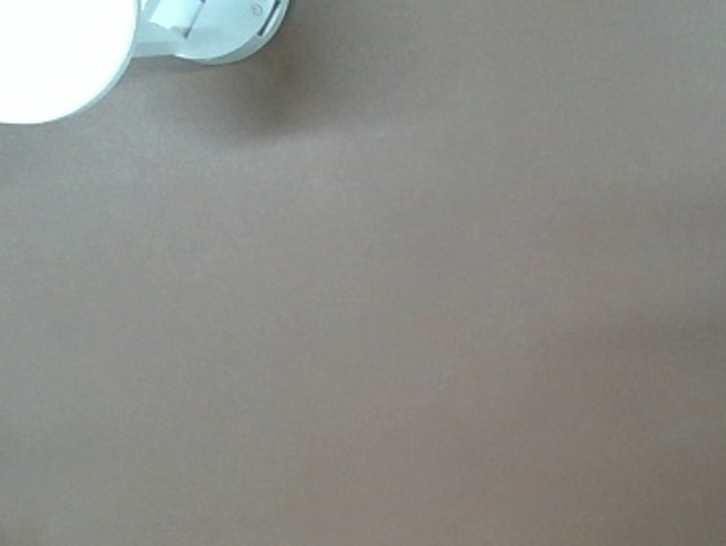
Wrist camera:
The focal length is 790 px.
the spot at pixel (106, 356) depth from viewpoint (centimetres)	66.6
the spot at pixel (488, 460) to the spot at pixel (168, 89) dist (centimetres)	38.0
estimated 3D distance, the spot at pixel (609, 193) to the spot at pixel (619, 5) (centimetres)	13.3
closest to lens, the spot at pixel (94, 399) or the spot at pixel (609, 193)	spot at pixel (609, 193)
